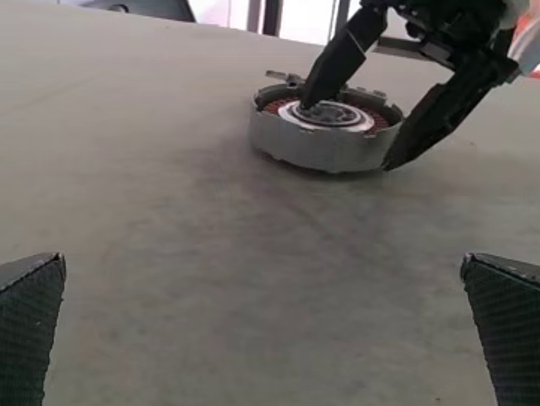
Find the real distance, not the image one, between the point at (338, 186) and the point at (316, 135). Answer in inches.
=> 1.2
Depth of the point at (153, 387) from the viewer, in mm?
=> 185
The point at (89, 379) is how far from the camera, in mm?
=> 185
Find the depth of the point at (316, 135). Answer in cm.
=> 33.8
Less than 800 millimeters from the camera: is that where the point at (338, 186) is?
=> yes
